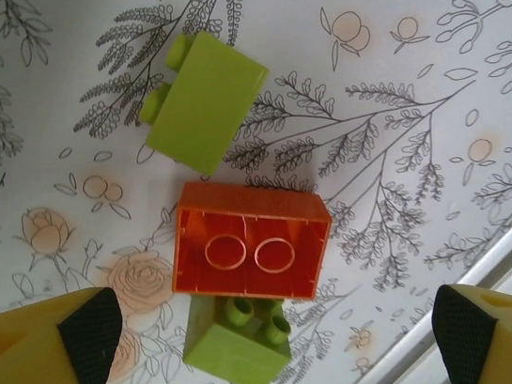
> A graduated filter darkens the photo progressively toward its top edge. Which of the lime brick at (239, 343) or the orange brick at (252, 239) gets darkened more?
the orange brick
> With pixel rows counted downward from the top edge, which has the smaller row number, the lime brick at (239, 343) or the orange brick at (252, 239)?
the orange brick
